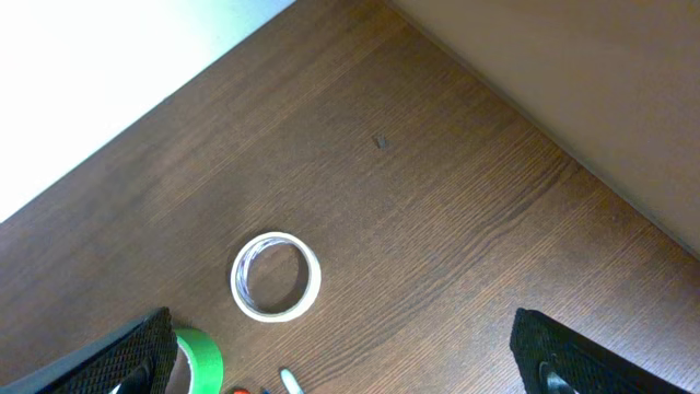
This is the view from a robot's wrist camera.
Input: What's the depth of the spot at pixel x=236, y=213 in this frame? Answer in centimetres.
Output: Roughly 41.6 cm from the viewpoint.
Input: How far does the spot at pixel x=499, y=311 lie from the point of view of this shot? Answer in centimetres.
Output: Roughly 34.3 cm from the viewpoint.
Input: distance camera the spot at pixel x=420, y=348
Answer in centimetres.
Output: It's about 34.3 cm away.
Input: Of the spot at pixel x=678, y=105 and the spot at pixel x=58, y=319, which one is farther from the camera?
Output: My answer is the spot at pixel x=58, y=319.
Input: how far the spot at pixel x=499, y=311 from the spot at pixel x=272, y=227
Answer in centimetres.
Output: Around 25.2 cm.
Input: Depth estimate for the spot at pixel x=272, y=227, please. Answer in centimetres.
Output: It's roughly 40.5 cm from the lens.
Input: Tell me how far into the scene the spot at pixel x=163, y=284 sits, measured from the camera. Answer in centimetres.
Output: Maybe 40.2 cm.
